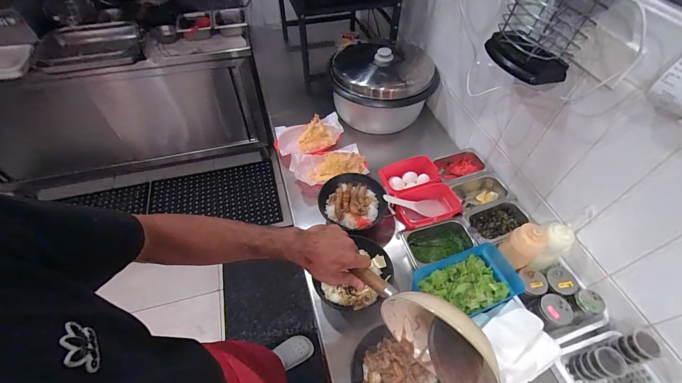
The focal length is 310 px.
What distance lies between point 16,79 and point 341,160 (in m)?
1.438

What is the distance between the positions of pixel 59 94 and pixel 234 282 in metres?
1.190

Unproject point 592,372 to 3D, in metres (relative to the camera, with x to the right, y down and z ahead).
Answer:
(0.486, 0.350, 0.597)

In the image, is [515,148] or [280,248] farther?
[515,148]

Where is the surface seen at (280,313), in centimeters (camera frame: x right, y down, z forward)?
(-29.1, 59.0, 149.8)

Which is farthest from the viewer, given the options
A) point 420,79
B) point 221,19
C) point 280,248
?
point 221,19

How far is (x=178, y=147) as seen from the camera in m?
2.023

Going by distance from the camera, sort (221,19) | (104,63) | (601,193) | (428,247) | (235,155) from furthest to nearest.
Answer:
(235,155) > (221,19) > (104,63) > (428,247) > (601,193)

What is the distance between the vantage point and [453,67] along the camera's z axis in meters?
0.983

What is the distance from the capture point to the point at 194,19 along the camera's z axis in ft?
4.900

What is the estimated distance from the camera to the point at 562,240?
0.649 m

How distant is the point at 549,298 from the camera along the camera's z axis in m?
0.666

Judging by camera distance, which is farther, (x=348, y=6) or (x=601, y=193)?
(x=348, y=6)

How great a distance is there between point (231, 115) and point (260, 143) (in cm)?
24.6

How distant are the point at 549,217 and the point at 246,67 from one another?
4.708 ft

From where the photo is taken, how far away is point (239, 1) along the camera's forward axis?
5.722 ft

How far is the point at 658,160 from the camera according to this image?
20.53 inches

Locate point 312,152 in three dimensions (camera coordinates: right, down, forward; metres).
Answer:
(-0.091, -0.126, 0.990)

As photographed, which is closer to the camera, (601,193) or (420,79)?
(601,193)

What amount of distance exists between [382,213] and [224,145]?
1.510 m

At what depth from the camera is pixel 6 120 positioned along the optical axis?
1433mm

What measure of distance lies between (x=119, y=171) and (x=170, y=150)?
0.321 metres

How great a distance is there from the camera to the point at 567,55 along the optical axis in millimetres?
606
